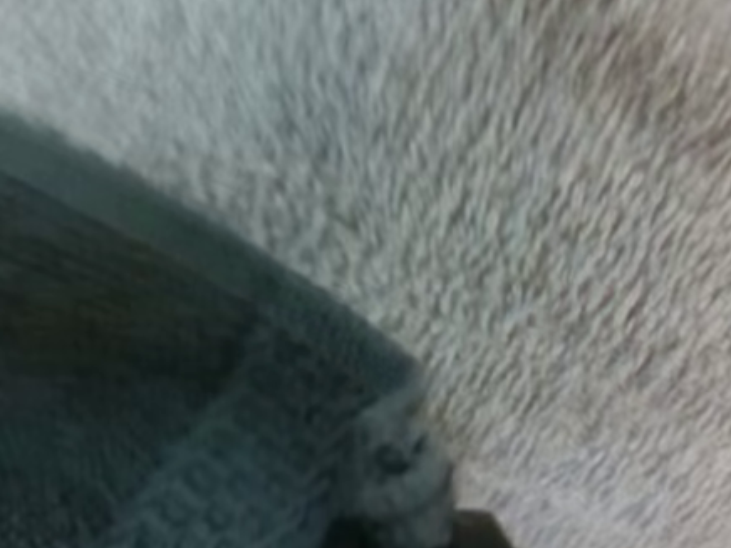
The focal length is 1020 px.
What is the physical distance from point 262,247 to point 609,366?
0.064 metres

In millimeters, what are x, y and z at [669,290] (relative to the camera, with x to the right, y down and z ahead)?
(51, 3, 171)

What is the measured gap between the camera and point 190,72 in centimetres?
14.8

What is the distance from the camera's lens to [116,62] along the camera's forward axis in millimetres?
147

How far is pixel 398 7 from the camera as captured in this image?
14.8 cm

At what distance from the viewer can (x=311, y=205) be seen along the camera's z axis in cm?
15.9

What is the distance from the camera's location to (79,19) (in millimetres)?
144

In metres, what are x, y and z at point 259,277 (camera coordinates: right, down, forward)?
(-0.016, 0.001, 0.156)

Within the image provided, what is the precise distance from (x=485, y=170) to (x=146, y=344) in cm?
5.9

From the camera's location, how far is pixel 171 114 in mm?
151

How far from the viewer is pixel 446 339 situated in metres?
0.171

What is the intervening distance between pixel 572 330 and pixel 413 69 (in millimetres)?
53

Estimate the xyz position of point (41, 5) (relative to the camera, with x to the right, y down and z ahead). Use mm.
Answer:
(-45, -37, 142)

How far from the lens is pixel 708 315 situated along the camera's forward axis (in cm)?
17.4

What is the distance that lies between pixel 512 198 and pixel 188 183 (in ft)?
0.166

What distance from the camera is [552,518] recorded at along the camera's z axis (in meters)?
0.188

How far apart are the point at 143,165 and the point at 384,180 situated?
3.7 cm

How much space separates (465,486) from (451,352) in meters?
0.027
